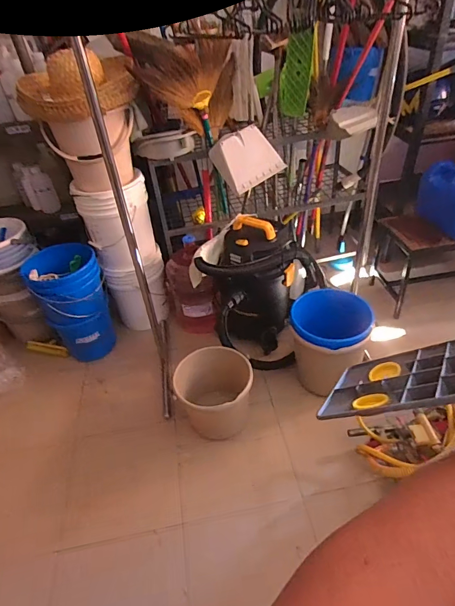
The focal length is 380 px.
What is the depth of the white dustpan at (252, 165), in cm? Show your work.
Opposite edges: (228, 133), (262, 183)
Actual span ≈ 25.1 cm
Apparent span = √((262 - 228)² + (183 - 133)²) = 60 px
Depth = focal length × actual span / apparent span = 380 × 25.1 / 60 = 159.0 cm
